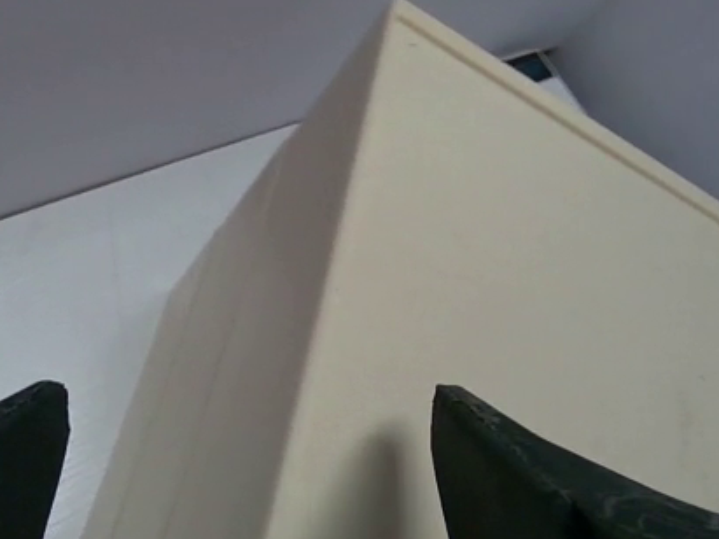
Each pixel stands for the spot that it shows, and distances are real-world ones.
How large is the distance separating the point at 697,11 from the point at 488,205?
2.024ft

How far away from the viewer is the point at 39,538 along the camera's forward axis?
123mm

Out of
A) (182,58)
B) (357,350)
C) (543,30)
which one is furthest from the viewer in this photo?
(543,30)

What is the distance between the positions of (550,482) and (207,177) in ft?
1.340

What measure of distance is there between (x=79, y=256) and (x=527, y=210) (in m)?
0.276

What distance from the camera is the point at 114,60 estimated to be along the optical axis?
0.322m

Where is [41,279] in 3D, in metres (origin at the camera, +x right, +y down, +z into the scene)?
(-0.183, 0.005, 0.377)

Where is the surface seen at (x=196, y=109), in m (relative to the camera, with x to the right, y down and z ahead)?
(-0.099, -0.097, 0.416)

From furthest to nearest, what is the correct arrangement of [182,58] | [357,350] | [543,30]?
[543,30] > [182,58] > [357,350]

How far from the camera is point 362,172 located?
0.632ft

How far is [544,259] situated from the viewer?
222 mm

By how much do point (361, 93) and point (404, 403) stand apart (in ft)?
0.322

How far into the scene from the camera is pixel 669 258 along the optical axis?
25.6 centimetres

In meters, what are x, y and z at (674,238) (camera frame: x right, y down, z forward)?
(0.112, -0.010, 0.263)

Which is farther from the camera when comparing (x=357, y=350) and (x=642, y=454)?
(x=642, y=454)

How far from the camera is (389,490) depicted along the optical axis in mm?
158

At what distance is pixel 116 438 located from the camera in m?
0.359

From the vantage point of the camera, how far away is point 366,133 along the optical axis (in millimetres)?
200

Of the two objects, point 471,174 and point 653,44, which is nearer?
point 471,174

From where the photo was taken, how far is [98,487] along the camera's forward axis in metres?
0.342

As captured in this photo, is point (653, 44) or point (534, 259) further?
point (653, 44)

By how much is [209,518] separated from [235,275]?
12.0 centimetres

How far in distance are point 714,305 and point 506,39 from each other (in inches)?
18.29
